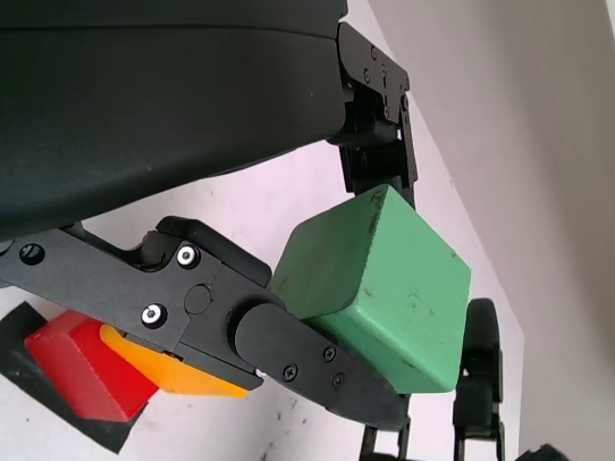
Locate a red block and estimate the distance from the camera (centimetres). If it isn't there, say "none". [77, 361], 18.4 cm
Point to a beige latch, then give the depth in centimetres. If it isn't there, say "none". none
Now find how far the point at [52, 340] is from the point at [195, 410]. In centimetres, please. 12.5
